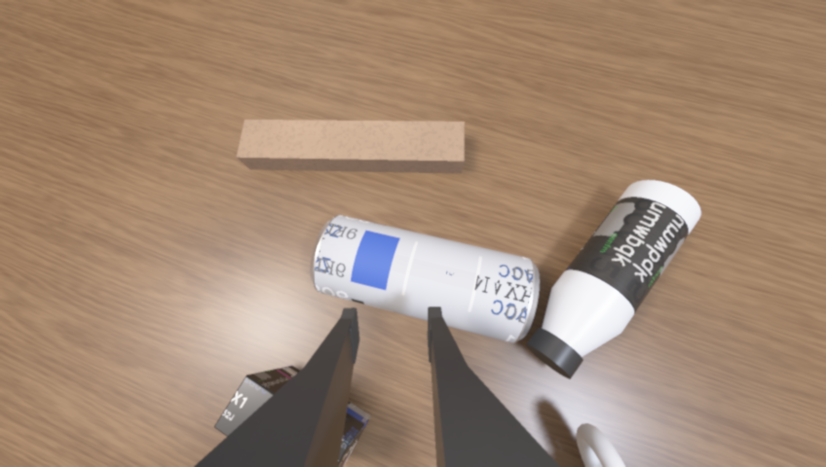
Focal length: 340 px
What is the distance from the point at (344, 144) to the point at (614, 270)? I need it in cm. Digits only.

20.0

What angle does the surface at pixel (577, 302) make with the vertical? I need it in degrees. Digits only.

54

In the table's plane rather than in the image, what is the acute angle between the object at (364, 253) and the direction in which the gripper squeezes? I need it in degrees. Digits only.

15

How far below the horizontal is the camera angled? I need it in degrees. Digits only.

73

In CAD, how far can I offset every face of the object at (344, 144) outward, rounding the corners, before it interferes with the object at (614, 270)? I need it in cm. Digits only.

10.0

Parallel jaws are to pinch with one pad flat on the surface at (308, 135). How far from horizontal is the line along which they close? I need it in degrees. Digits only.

90

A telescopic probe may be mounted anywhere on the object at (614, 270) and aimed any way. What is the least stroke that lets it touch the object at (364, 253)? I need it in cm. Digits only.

0.5

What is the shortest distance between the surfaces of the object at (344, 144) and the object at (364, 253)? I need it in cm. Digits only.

4.8

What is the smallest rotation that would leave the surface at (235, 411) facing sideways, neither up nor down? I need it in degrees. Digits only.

90

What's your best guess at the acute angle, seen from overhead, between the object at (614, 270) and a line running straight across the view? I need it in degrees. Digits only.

49

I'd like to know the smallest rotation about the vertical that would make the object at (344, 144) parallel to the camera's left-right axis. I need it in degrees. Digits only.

3

